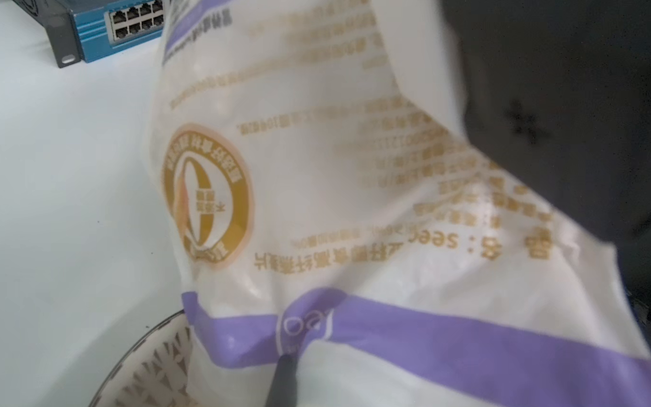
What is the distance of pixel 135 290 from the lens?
7.39 inches

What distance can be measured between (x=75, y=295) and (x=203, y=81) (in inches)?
6.41

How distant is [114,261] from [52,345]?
5.0 centimetres

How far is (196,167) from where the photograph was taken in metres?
0.094

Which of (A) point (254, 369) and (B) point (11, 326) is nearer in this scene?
(A) point (254, 369)

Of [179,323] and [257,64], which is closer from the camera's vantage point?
[257,64]

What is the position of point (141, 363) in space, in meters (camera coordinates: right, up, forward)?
(-0.076, -0.061, 0.128)

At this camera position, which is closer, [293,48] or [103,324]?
[293,48]

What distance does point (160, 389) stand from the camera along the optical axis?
139 mm

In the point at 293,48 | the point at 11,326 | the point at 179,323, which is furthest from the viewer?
the point at 11,326

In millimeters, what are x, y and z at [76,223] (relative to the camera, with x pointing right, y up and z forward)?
(-163, -12, 195)

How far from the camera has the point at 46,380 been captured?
0.153 meters

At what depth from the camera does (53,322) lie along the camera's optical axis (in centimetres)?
16.5

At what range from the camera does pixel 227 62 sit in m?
0.087

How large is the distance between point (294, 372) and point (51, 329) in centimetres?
16.2

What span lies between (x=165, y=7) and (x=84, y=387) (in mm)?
313

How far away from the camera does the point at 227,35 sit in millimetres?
85

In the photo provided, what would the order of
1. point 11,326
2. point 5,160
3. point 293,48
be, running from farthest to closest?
point 5,160
point 11,326
point 293,48

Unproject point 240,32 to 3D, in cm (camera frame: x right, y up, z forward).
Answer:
(-2.4, 4.4, 8.5)

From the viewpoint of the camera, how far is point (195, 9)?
0.089 meters

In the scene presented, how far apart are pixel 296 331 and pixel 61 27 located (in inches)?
11.93

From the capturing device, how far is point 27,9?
0.879 ft
